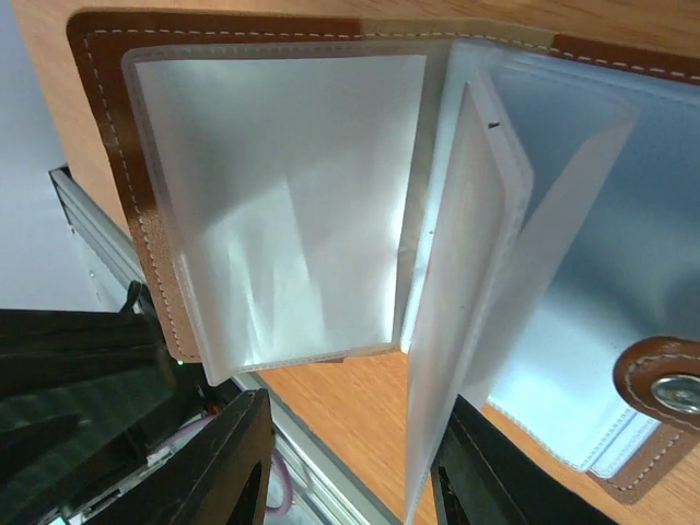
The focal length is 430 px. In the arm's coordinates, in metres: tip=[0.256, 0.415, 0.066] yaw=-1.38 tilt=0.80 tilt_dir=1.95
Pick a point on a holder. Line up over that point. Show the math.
Holder: pixel (104, 98)
Where the gripper would land: (436, 339)
Offset right in the picture ≈ -0.058 m
Offset up in the picture ≈ 0.060 m
Picture right, in the arm's axes = (cos(yaw), sin(yaw)) = (cos(-1.38), sin(-1.38)) = (0.190, -0.982)
Picture up, in the arm's axes = (-sin(yaw), cos(yaw)) = (0.982, 0.190)
Move = offset right * picture right + offset up * picture up = -0.058 * (0.190, -0.982) + 0.060 * (0.982, 0.190) = (0.048, 0.068) m
Target = tip + move = (0.256, 0.415) + (0.048, 0.068) = (0.304, 0.483) m
Distance to move = sqrt(0.048^2 + 0.068^2) = 0.083 m
Lined up before moving (within 0.02 m)? 0.083 >= 0.02, so no
